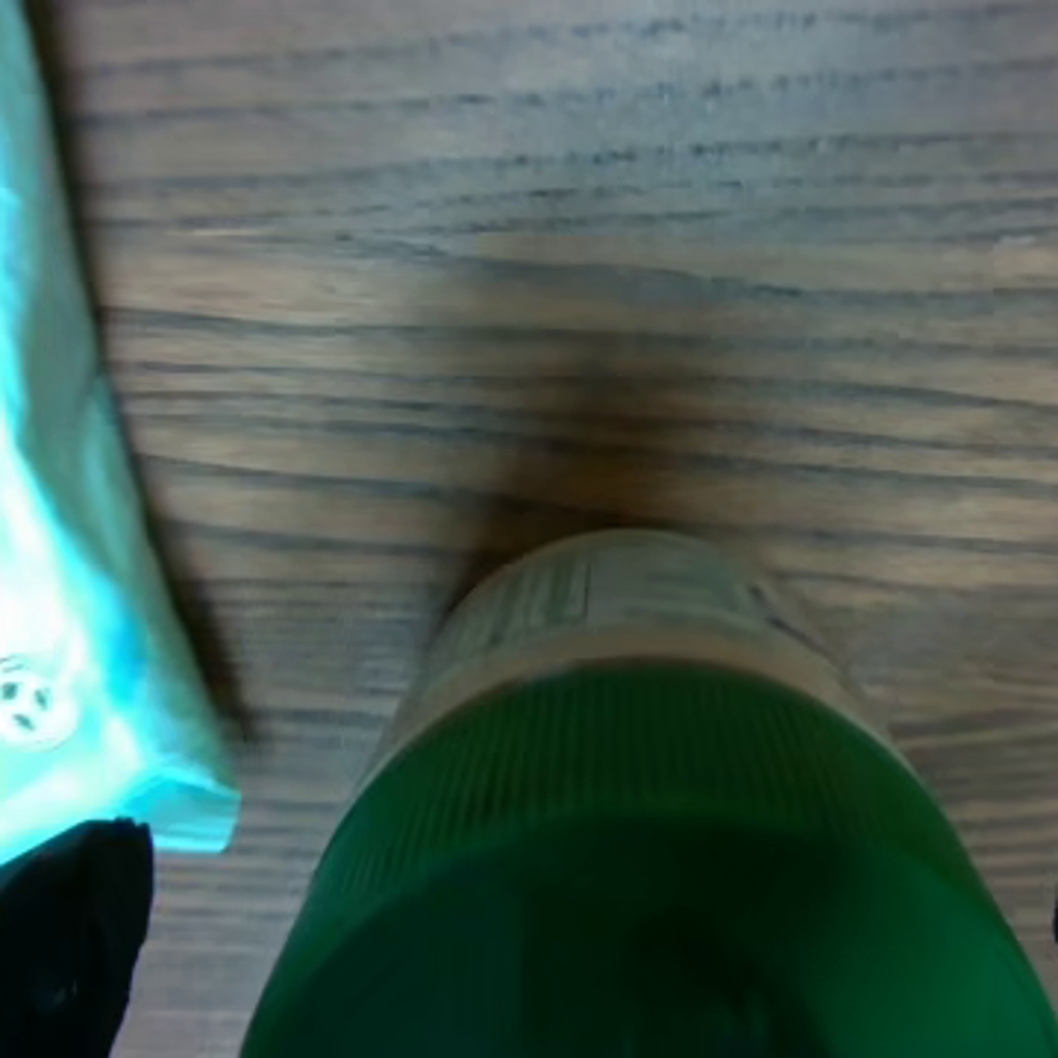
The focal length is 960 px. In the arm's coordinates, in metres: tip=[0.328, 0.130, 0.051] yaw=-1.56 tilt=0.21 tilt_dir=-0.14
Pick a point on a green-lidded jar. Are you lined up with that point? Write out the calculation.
Green-lidded jar: at (648, 868)
Spot straight below the gripper: (598, 664)
Gap right in the image ~ 0.002 m
Gap up in the image ~ 0.018 m, ignoring height (the point only appears below the landing spot because of the viewpoint)
Image right, in the arm's axes = (cos(yaw), sin(yaw)) = (cos(-1.56), sin(-1.56)) = (0.011, -1.000)
Image up, in the arm's axes = (-sin(yaw), cos(yaw)) = (1.000, 0.011)
Move = gap right * image right + gap up * image up = 0.002 * (0.011, -1.000) + 0.018 * (1.000, 0.011) = (0.018, -0.002) m
Goal = tip + move = (0.328, 0.130) + (0.018, -0.002) = (0.346, 0.128) m
Distance to move = sqrt(0.018**2 + (-0.002)**2) = 0.018 m
Lined up (within 0.02 m)? 0.018 < 0.02, so yes
